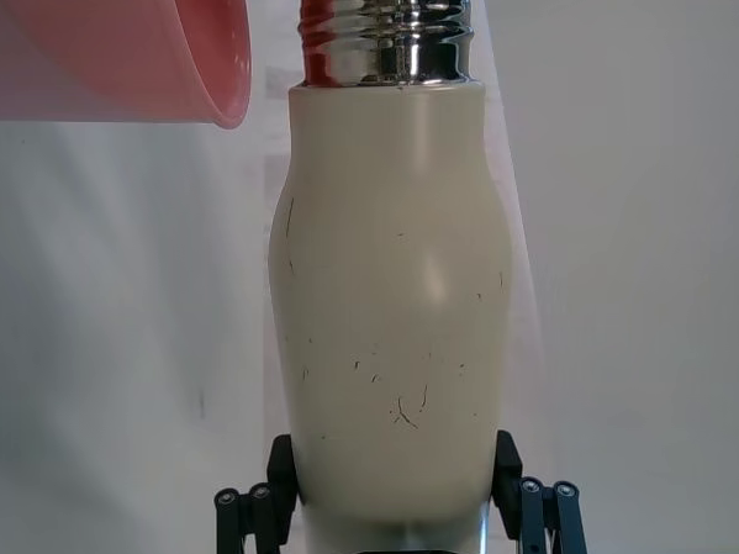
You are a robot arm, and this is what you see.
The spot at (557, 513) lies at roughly 5 inches from the camera.
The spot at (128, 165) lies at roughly 10 inches from the camera.
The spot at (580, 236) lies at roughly 26 inches from the camera.
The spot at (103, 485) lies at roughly 8 inches from the camera.
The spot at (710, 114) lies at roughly 26 inches from the camera.
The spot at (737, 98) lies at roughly 26 inches from the camera.
